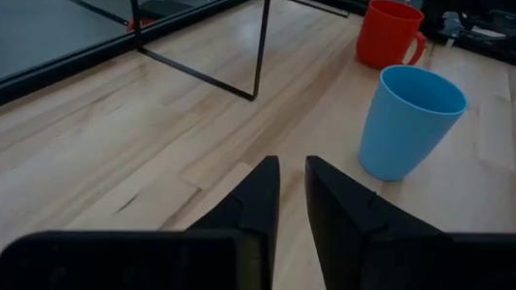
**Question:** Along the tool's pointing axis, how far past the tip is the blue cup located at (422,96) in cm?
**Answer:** approx. 20.5cm

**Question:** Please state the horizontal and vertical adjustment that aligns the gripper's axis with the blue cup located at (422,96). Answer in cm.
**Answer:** 14.5cm right, then 3.0cm down

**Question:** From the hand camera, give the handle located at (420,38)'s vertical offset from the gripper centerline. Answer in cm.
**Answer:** 1.1cm up

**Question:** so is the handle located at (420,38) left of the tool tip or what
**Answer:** no

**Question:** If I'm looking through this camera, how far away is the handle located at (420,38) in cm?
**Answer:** approx. 45.8cm

